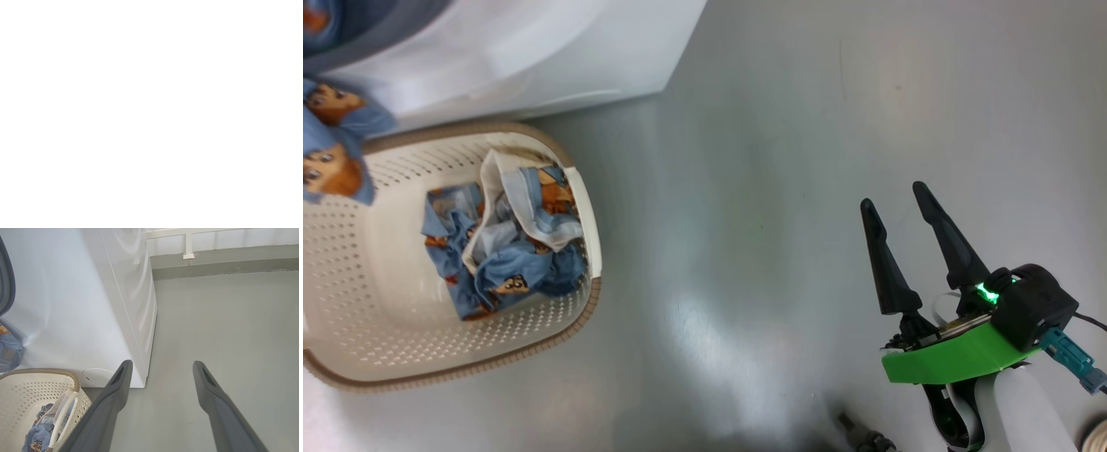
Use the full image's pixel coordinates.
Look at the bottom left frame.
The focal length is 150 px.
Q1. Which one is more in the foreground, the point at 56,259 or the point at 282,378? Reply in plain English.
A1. Pretty sure it's the point at 56,259.

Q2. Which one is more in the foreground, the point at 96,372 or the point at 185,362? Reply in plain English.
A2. Pretty sure it's the point at 96,372.

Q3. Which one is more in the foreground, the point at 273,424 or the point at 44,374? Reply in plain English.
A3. Pretty sure it's the point at 273,424.

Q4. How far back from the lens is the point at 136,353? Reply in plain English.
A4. Roughly 35.9 centimetres.

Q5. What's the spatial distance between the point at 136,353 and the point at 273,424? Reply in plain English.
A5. They're about 36.8 centimetres apart.

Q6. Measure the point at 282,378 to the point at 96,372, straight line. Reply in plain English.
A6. Looks like 51.4 centimetres.

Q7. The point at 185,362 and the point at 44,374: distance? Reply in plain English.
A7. They're about 40.7 centimetres apart.

